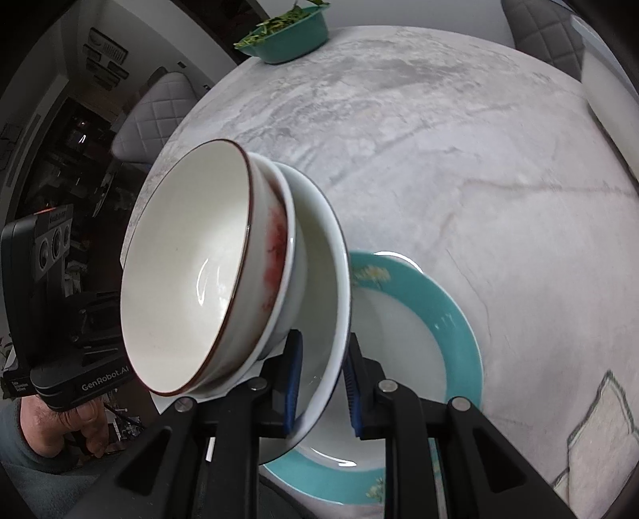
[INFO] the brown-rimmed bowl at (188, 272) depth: 6.4 inches
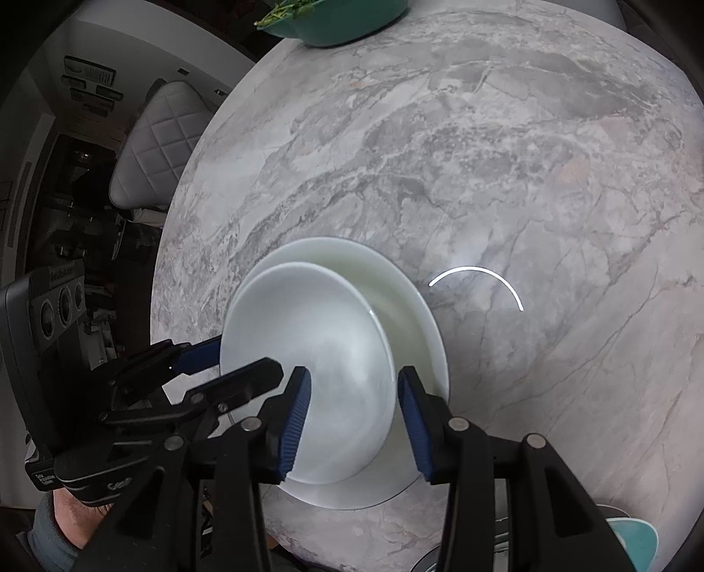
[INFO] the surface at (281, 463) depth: 2.6 inches
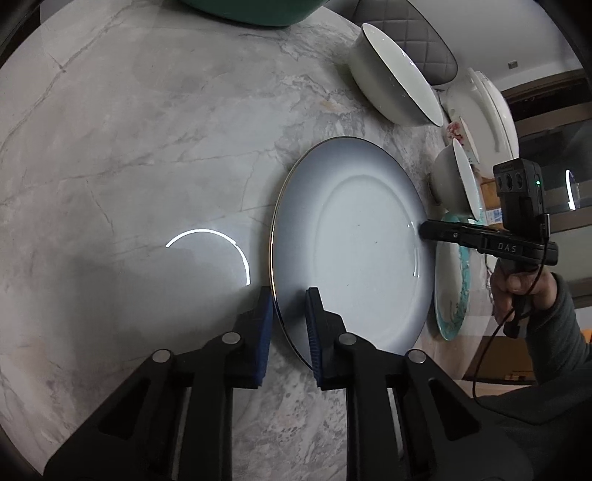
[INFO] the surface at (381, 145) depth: 9.6 inches
